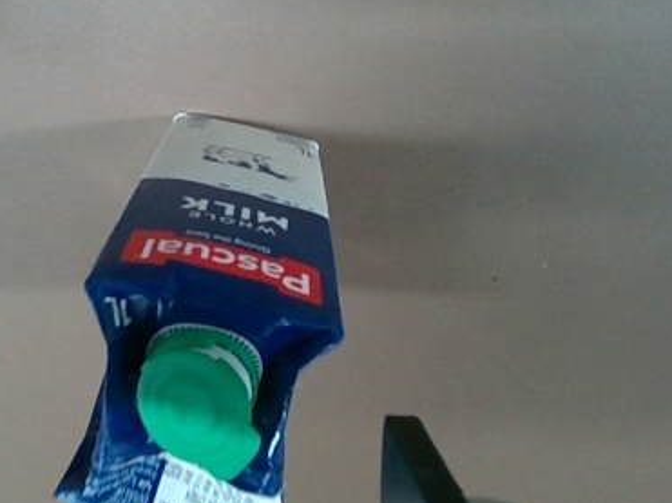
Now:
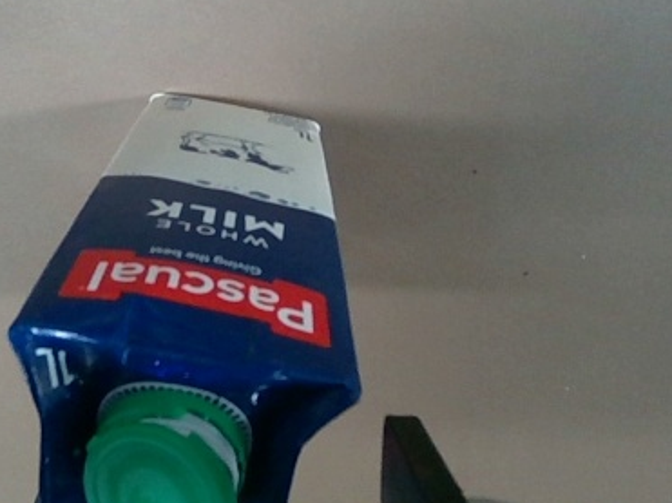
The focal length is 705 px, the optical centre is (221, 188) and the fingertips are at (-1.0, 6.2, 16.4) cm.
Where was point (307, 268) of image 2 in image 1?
[305, 251]
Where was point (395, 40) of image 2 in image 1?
[387, 72]
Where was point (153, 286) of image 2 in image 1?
[189, 257]
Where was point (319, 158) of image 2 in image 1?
[317, 170]
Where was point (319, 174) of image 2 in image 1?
[317, 183]
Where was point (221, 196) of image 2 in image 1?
[238, 196]
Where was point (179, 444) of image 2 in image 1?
[210, 366]
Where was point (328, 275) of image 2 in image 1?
[322, 257]
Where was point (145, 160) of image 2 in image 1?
[176, 166]
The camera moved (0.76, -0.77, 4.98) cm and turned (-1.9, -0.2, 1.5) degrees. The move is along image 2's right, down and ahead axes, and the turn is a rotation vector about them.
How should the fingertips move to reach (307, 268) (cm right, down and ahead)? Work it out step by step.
Same point in image 1: (305, 251)
Lens distortion: small
Corrected for the turn = (305, 251) rotated by (1.9, 0.2, -1.5) degrees = (309, 225)
Disparity in y = 225 - 268 = -43 px
Pixels from centre = 225 - 188 = 37 px
Depth = (focal length * move down - pixels from centre * move ahead) / disparity = (705 * (-0.77) - 37 * 4.98) / (-43) = (-542.85 - 184.26) / (-43) = -727.11 / (-43) = 16.9 cm
Right of the camera = (x - centre x) * depth / focal length = (307 - 221) * 16.9 / 705 = 2.1 cm
Down from the camera = (y - centre y) * depth / focal length = (268 - 188) * 16.9 / 705 = 1.9 cm
Offset = (right, down, depth) - fingertips = (2.1, 1.9, 16.9) - (-1.0, 6.2, 16.4) = (3.1, -4.3, 0.5) cm
If I closed now, would that point be between the fingertips? no
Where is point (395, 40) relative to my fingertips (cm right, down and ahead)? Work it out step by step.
Same point in image 1: (387, 72)
Lens distortion: small
Corrected for the turn = (387, 72) rotated by (1.9, 0.2, -1.5) degrees = (387, 43)
Disparity in x = 387 - 395 = -8 px, too small to triangulate
Depth by eye ≈ 29.5 cm
Right of the camera = (x - centre x) * depth / focal length = (395 - 221) * 29.5 / 705 = 7.3 cm
Down from the camera = (y - centre y) * depth / focal length = (40 - 188) * 29.5 / 705 = -6.2 cm
Offset = (right, down, depth) - fingertips = (7.3, -6.2, 29.5) - (-1.0, 6.2, 16.4) = (8.3, -12.4, 13.1) cm
If I closed now, would that point be between the fingertips? no
